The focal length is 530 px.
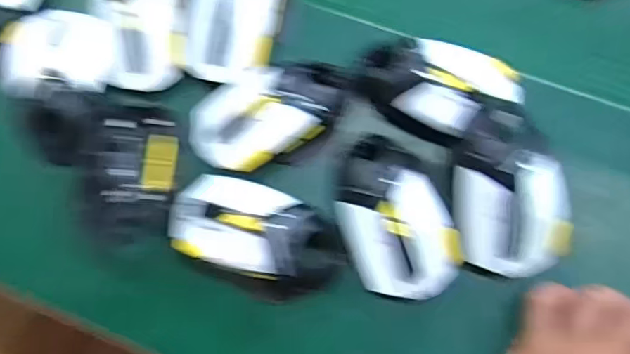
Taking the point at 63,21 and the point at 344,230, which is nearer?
the point at 344,230

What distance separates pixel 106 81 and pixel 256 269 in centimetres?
19.0

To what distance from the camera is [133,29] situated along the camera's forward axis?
40.4 centimetres

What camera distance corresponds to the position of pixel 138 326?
383 millimetres

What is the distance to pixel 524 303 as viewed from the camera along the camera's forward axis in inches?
14.27

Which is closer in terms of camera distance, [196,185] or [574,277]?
[196,185]

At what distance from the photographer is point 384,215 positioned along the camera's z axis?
1.174ft

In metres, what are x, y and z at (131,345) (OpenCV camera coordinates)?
(-0.131, 0.121, 0.380)

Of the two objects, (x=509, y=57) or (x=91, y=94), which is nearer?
(x=91, y=94)

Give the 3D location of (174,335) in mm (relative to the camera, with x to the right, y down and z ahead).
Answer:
(-103, 116, 388)

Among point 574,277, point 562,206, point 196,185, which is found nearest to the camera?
point 562,206

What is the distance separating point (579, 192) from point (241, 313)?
0.28 meters

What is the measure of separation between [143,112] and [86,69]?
55 millimetres

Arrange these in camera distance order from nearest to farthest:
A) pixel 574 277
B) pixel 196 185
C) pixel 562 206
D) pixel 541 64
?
1. pixel 562 206
2. pixel 196 185
3. pixel 574 277
4. pixel 541 64

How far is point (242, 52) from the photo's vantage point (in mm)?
404

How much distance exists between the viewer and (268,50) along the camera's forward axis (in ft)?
1.32

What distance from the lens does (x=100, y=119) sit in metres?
0.41

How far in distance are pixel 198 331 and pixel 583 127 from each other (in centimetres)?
33.5

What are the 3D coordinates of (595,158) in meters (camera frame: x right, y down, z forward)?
(0.218, -0.014, 0.411)

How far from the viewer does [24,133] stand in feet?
1.40

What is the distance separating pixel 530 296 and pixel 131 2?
36.1 cm

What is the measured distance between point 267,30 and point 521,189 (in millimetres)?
217

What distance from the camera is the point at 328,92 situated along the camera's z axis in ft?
1.35
